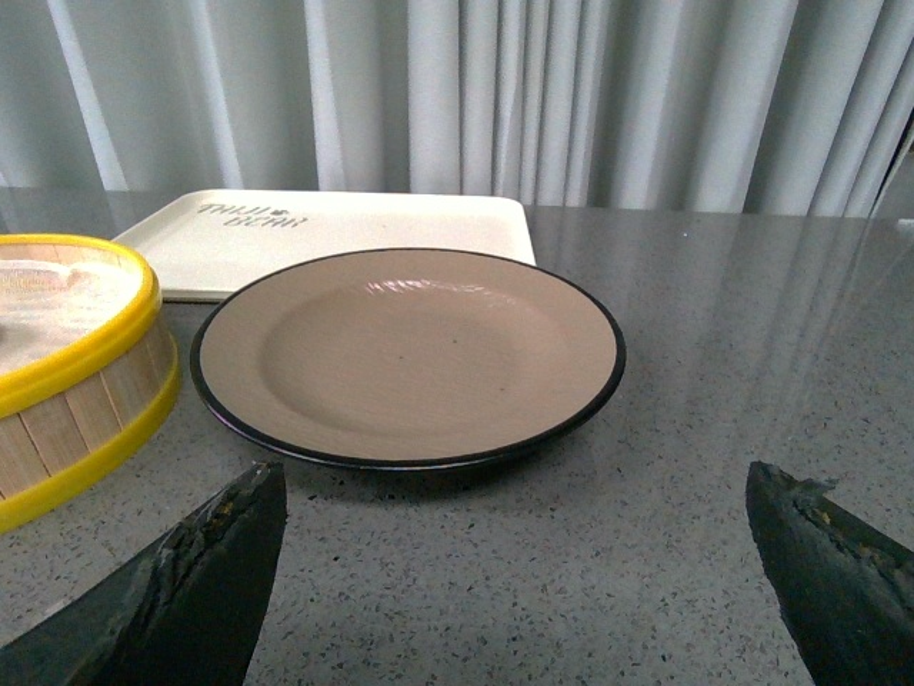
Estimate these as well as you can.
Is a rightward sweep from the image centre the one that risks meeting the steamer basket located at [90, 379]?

No.

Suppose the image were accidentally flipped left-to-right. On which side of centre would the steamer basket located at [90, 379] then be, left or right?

Right.

